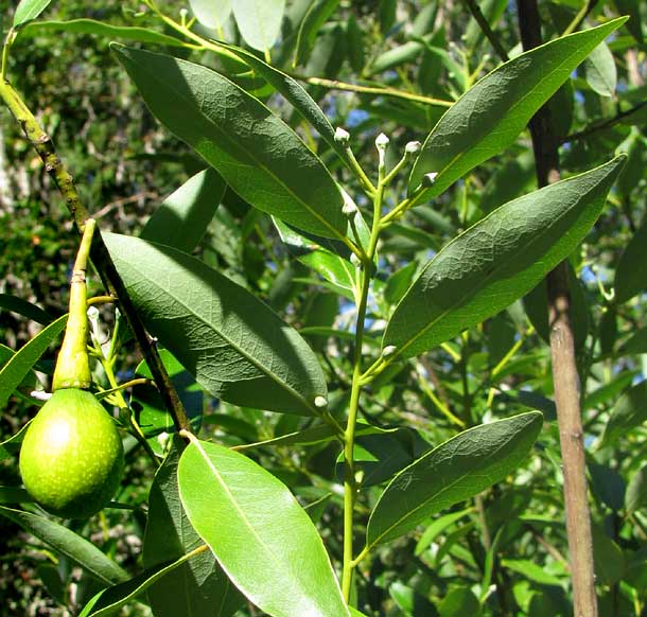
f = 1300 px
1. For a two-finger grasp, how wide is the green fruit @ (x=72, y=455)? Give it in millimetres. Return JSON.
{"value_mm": 19}
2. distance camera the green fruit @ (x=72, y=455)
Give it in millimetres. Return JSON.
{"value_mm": 235}
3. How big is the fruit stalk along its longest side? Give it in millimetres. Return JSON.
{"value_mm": 32}
